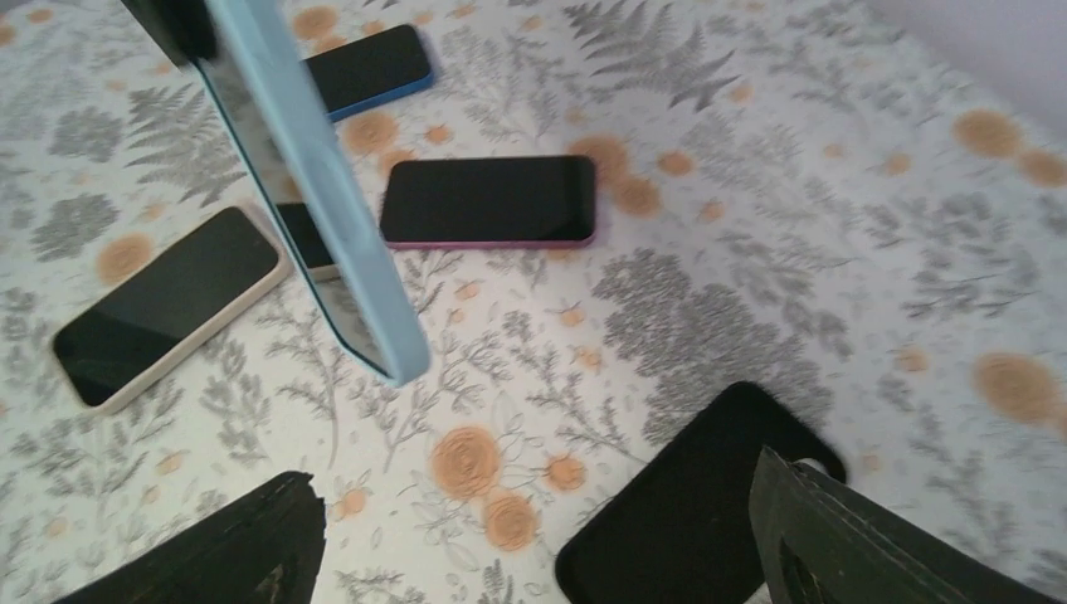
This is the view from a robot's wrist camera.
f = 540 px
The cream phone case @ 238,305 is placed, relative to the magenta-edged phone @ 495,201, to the left in this shot.
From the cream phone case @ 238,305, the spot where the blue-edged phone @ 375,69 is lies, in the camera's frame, 66 millimeters right, 186 millimeters up and 78 millimeters forward.
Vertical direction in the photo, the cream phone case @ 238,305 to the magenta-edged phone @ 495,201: up.
